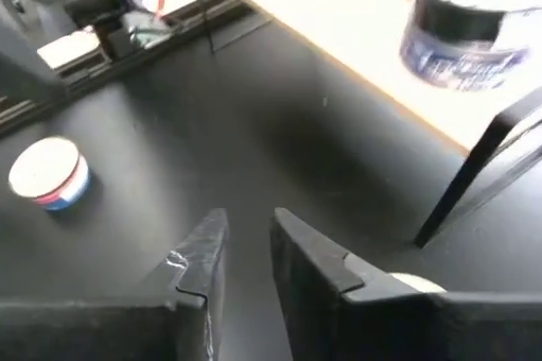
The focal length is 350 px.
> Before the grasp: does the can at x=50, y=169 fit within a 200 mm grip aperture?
yes
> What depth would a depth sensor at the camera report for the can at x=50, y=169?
415 mm
